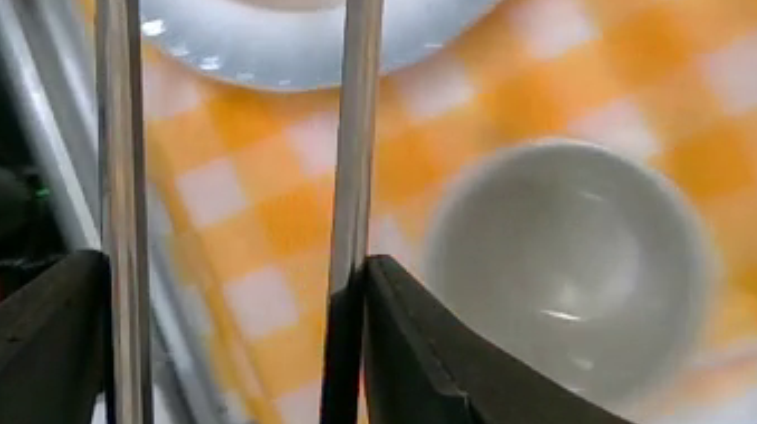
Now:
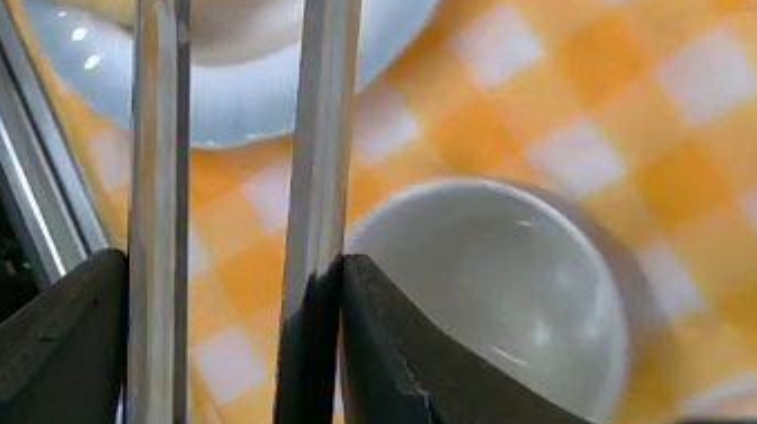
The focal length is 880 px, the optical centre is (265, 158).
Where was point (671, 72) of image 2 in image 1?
[716, 64]
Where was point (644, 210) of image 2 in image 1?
[676, 186]
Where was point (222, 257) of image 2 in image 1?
[262, 198]
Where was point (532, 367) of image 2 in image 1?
[573, 318]
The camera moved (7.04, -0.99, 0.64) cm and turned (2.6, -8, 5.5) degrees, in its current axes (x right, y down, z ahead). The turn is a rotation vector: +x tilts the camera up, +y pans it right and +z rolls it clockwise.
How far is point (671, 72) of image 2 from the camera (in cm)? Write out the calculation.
Same point in image 1: (716, 64)
Lens distortion: small
Without the rotation = (716, 64) rotated by (-2.6, 8, -5.5) degrees = (871, 45)
Shift in x = 871 - 671 = 200 px
Pixels from centre = 871 - 265 = 606 px
Depth = (focal length × move right - pixels from centre × move ahead) / shift = (880 × 7.04 - 606 × 0.64) / 200 = (6195.2 - 387.84) / 200 = 5807.36 / 200 = 29.0 cm
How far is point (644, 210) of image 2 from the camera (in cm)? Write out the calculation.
Same point in image 1: (676, 186)
Lens distortion: small
Without the rotation = (676, 186) rotated by (-2.6, 8, -5.5) degrees = (841, 181)
Shift in x = 841 - 644 = 197 px
Pixels from centre = 841 - 265 = 576 px
Depth = (focal length × move right - pixels from centre × move ahead) / shift = (880 × 7.04 - 576 × 0.64) / 197 = (6195.2 - 368.64) / 197 = 5826.56 / 197 = 29.6 cm
